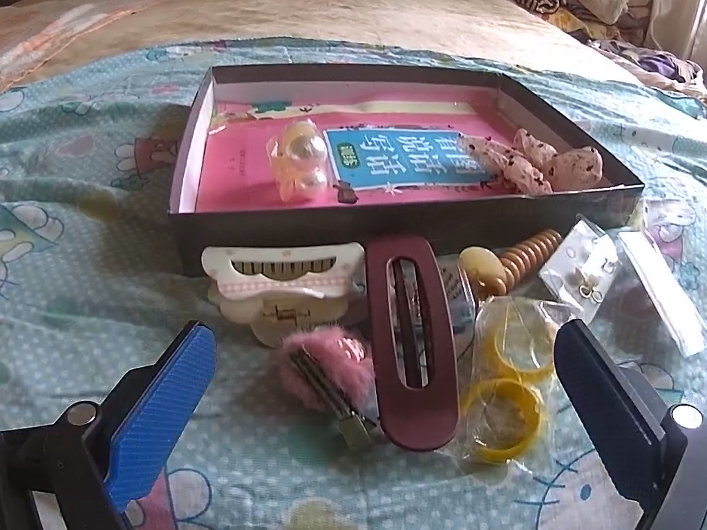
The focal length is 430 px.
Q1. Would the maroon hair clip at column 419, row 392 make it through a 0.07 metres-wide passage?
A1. yes

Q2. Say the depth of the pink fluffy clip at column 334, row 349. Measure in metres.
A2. Close to 0.151 metres.

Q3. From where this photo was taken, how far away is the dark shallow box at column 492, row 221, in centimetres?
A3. It's roughly 23.0 centimetres from the lens.

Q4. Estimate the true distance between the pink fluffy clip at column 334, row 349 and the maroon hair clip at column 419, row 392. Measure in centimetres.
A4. That's roughly 3.6 centimetres.

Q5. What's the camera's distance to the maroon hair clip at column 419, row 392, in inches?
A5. 5.9 inches, roughly.

